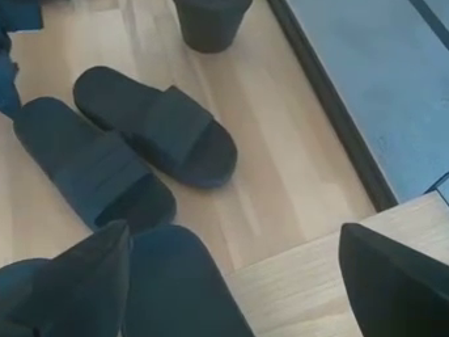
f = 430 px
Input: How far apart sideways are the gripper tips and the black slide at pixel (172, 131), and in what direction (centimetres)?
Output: 4.6 centimetres to the left
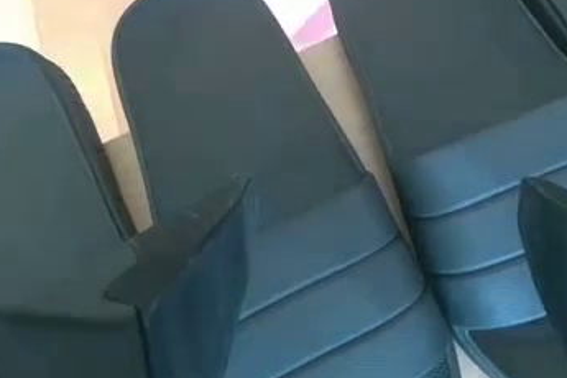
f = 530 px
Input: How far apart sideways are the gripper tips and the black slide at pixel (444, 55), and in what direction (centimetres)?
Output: 3.5 centimetres to the right
